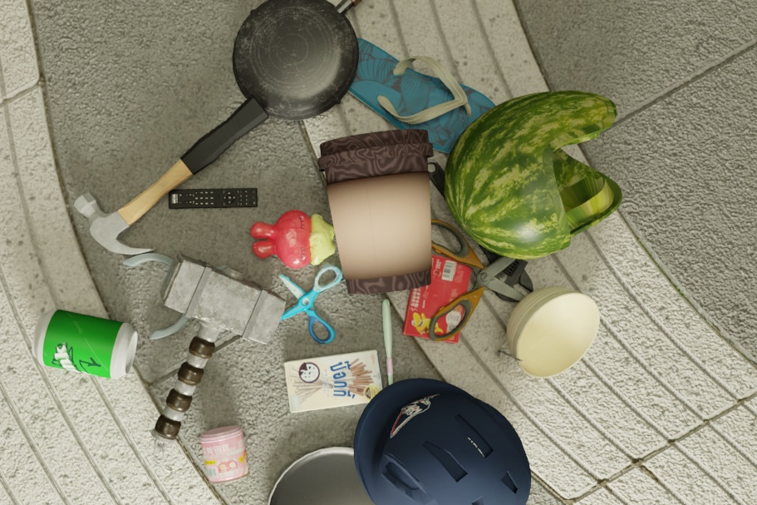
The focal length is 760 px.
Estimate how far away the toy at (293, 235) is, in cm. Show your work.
Edge pixels: (251, 235), (335, 235)
True span across the view ~ 13.2 cm
Span in pixels = 335 - 251 = 84 px
Depth = focal length * true span / span in pixels = 760 * 13.2 / 84 = 119.4 cm
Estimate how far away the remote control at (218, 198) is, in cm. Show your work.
Edge pixels: (168, 199), (257, 197)
True span across the view ~ 14.2 cm
Span in pixels = sqrt((257 - 168)**2 + (199 - 197)**2) = 89 px
Depth = focal length * true span / span in pixels = 760 * 14.2 / 89 = 121.3 cm
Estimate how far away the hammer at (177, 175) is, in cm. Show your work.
Edge pixels: (85, 217), (266, 111)
True span across the view ~ 32.5 cm
Span in pixels = sqrt((266 - 85)**2 + (217 - 111)**2) = 210 px
Depth = focal length * true span / span in pixels = 760 * 32.5 / 210 = 117.6 cm
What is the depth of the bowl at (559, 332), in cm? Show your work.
Edge pixels: (505, 331), (598, 331)
True span across the view ~ 14.3 cm
Span in pixels = 598 - 505 = 93 px
Depth = focal length * true span / span in pixels = 760 * 14.3 / 93 = 116.9 cm
